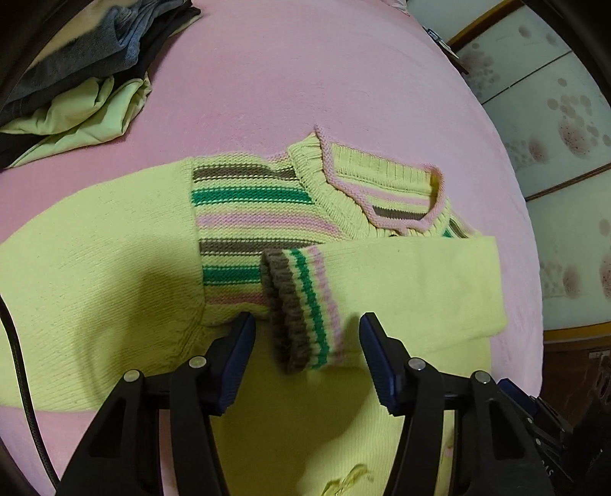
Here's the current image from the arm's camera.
Point (450, 192) has a depth from the camera of 223 mm.
Of point (159, 308) and point (273, 82), the more distant from the viewpoint is point (273, 82).
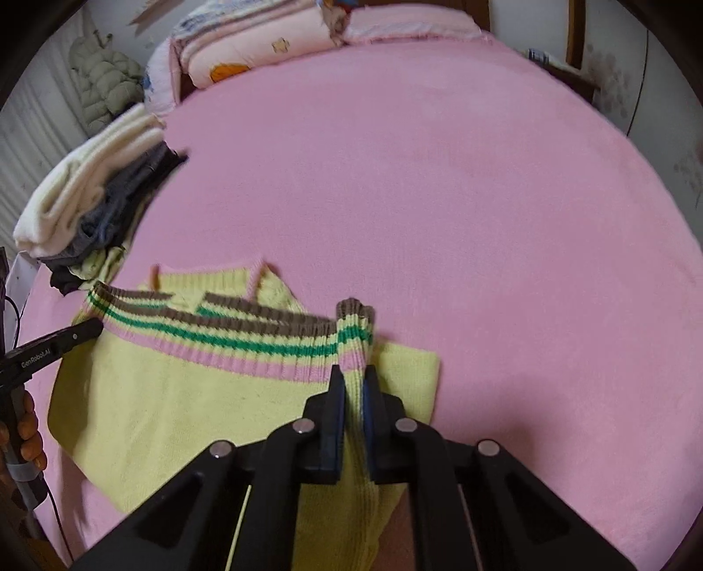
Point (330, 489) has a depth from the camera of 99 mm.
Of point (235, 101) and point (421, 228), the more distant from the viewpoint is point (235, 101).
